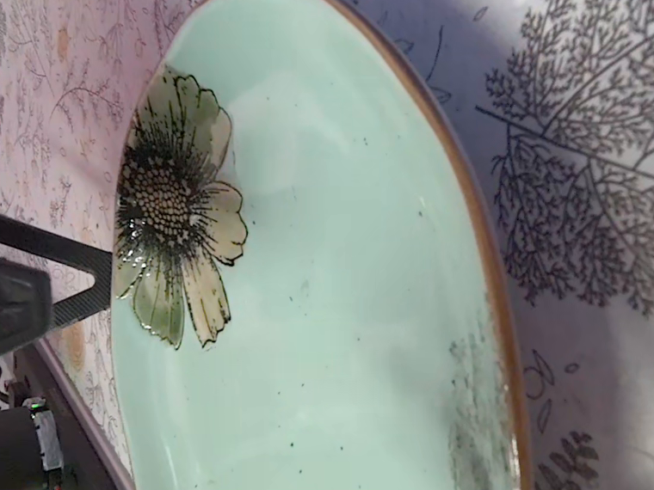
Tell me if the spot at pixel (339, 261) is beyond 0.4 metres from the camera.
no
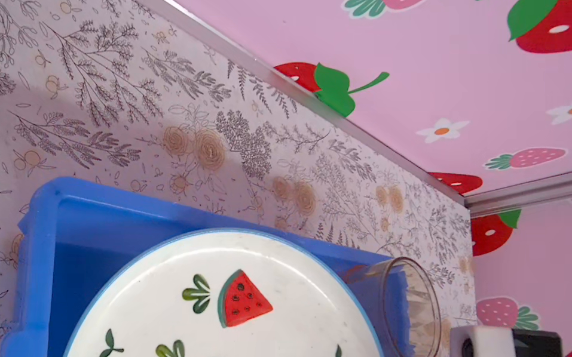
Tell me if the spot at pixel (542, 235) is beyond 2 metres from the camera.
no
